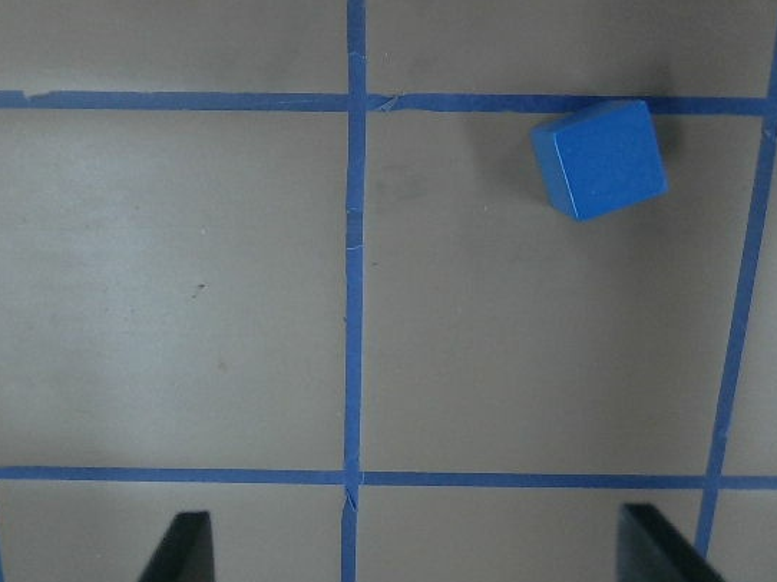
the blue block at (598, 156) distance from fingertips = 0.240 m
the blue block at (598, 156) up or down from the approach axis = up
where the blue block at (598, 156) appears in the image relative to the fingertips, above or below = above
